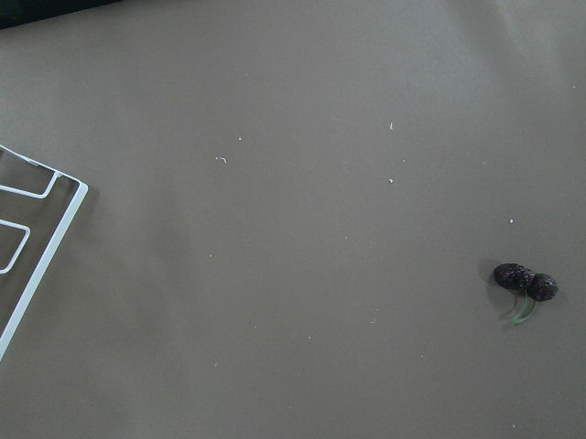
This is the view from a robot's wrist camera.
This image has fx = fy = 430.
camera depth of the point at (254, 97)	41.4 cm
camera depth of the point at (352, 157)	40.5 cm
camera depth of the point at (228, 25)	42.7 cm
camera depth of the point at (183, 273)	38.1 cm
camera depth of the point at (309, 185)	39.9 cm
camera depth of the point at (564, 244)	39.4 cm
